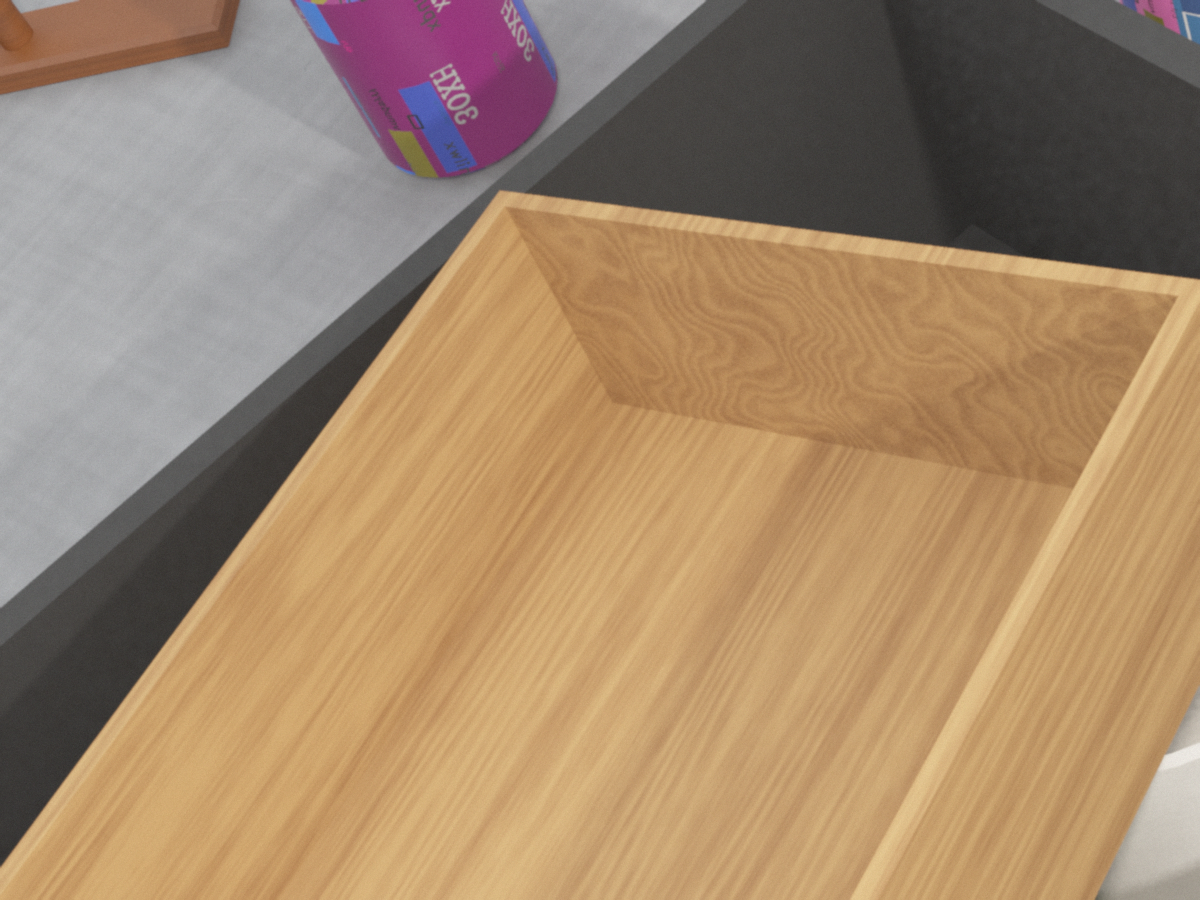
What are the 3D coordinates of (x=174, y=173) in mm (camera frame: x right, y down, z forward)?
(-138, -90, 816)

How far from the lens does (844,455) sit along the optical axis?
1.802ft

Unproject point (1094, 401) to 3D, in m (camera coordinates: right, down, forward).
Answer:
(0.096, -0.009, 0.491)

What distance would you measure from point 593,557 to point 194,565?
0.301 ft

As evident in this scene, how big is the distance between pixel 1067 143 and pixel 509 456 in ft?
0.50

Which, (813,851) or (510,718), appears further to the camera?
(510,718)

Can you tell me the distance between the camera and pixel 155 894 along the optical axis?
19.51 inches

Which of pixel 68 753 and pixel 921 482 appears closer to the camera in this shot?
pixel 921 482

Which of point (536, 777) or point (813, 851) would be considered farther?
point (536, 777)

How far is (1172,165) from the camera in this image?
1.833ft

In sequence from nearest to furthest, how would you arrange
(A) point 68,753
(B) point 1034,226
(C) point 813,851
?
(C) point 813,851
(A) point 68,753
(B) point 1034,226

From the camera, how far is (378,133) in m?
0.76

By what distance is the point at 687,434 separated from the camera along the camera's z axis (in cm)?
57.2

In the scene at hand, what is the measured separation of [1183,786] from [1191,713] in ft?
0.28

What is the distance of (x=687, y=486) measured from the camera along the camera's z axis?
1.841 feet

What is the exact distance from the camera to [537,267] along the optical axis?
0.56m

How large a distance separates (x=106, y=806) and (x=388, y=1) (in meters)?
0.30

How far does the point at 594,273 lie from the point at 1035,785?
0.17 metres

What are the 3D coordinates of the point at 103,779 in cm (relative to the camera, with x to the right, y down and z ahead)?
(-9.5, 6.3, 48.0)

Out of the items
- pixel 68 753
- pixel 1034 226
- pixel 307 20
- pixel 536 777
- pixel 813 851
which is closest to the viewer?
pixel 813 851

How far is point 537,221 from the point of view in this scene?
54.5 centimetres

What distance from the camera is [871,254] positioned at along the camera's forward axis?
49.1 cm

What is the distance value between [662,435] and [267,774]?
12.3cm
